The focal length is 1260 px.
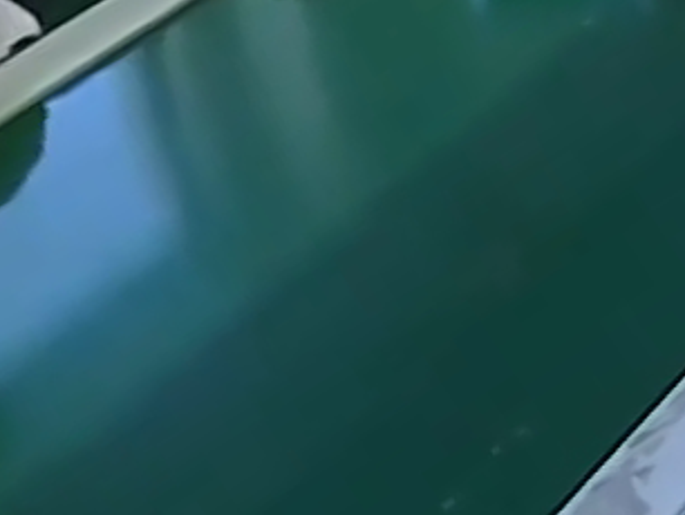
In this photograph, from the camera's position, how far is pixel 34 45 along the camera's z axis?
2.633 feet

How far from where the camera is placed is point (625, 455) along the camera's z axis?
0.535m

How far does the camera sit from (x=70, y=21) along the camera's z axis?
0.814m

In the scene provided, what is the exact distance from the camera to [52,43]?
805 mm

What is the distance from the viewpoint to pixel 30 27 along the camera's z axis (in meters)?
0.806

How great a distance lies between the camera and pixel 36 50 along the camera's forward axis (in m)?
0.802

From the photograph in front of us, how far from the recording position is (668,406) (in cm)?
55.0
